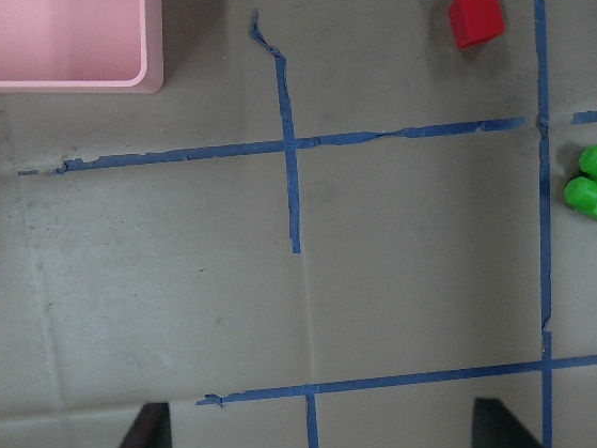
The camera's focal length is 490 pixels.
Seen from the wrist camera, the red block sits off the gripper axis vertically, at 0.219m up.
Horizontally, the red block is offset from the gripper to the right.
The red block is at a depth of 0.416m.
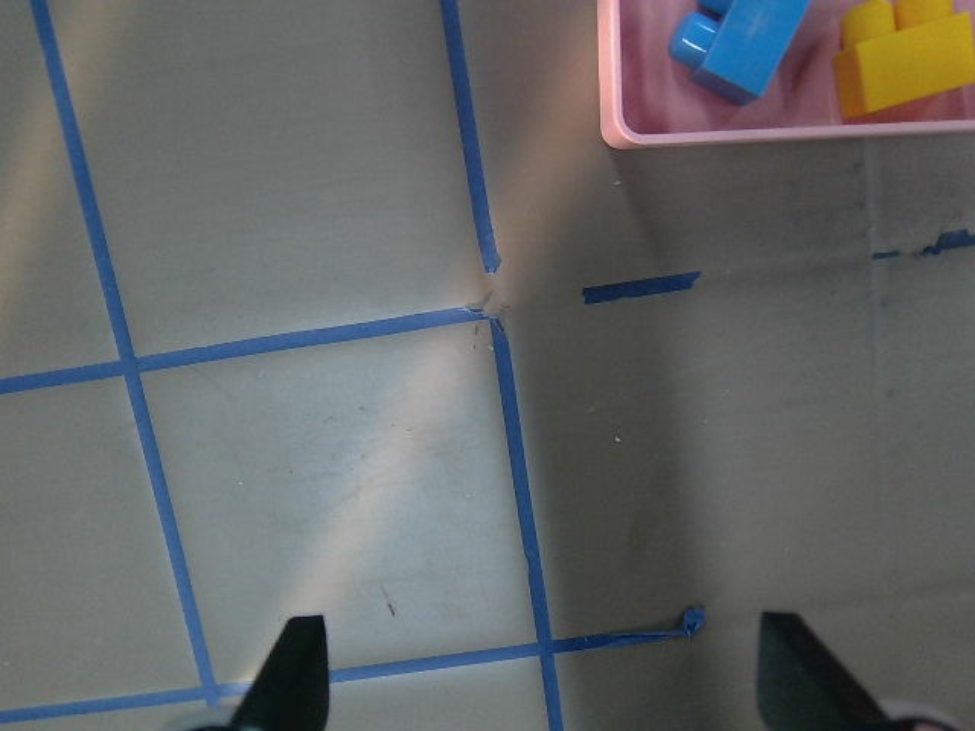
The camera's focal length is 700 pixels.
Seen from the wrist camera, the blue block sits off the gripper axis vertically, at 0.210m up.
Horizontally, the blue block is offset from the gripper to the right.
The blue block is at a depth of 0.387m.
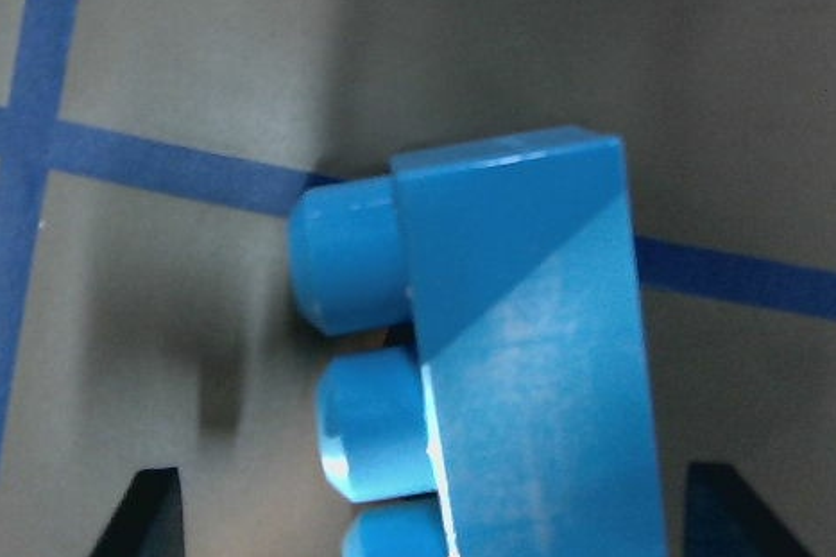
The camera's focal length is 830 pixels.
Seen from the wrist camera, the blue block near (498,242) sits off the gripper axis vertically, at 0.050m up.
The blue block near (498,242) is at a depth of 0.132m.
